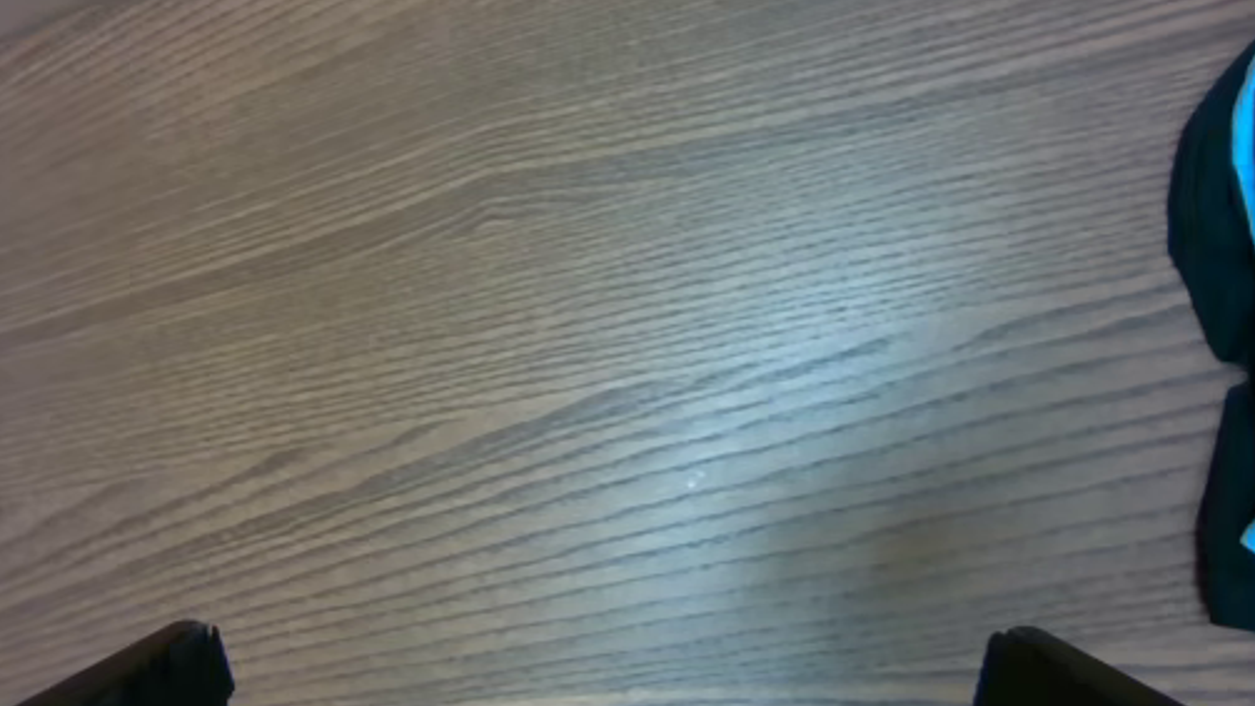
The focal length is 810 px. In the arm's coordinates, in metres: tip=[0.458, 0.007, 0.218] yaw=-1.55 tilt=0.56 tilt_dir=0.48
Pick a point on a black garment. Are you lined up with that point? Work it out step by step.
Black garment: pixel (1253, 597)
Where the gripper would land: (760, 499)
Gap right in the image ≈ 0.157 m
Gap up in the image ≈ -0.025 m
Image right, in the arm's axes = (cos(yaw), sin(yaw)) = (cos(-1.55), sin(-1.55)) = (0.021, -1.000)
Image up, in the arm's axes = (-sin(yaw), cos(yaw)) = (1.000, 0.021)
Move = gap right × image right + gap up × image up = 0.157 × (0.021, -1.000) + (-0.025) × (1.000, 0.021) = (-0.022, -0.158) m
Target = tip + move = (0.458, 0.007) + (-0.022, -0.158) = (0.436, -0.151) m
Length of the move = √((-0.022)² + (-0.158)²) = 0.160 m
Lined up (within 0.02 m)? 0.160 ≥ 0.02, so no
